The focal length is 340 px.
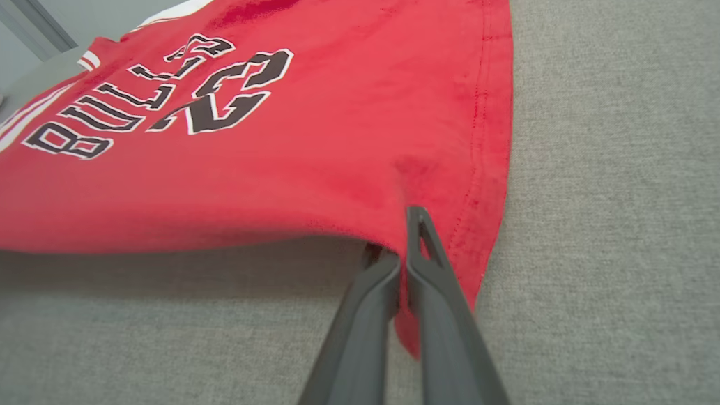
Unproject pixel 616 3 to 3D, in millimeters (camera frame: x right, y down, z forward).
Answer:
(163, -127, 196)

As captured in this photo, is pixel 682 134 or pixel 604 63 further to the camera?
pixel 604 63

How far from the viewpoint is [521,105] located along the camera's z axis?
0.551ft

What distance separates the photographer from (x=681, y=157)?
12.8 centimetres

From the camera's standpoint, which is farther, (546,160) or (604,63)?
(604,63)

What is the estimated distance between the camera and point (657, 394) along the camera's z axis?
9.6 centimetres

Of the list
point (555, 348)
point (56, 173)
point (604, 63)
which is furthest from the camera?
point (56, 173)

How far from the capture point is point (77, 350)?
0.588 ft

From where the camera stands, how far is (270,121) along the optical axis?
194 mm

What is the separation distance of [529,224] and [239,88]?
19.8cm

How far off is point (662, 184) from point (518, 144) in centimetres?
5.9

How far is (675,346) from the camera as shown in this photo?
0.325ft

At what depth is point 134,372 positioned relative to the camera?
0.16 metres

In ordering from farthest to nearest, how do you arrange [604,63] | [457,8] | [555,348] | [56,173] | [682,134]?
[457,8], [56,173], [604,63], [682,134], [555,348]

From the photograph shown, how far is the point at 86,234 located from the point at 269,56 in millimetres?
159

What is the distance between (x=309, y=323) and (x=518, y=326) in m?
0.08

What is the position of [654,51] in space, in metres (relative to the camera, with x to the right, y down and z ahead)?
(0.156, -0.080, 0.163)

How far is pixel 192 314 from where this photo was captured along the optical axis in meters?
0.17

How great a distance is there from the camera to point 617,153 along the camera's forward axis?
0.14 m

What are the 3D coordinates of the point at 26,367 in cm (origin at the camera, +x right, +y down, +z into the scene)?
(-17.3, 8.5, 18.8)

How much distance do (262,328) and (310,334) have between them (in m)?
0.02

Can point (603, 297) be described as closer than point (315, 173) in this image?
Yes

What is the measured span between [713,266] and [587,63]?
0.12 m
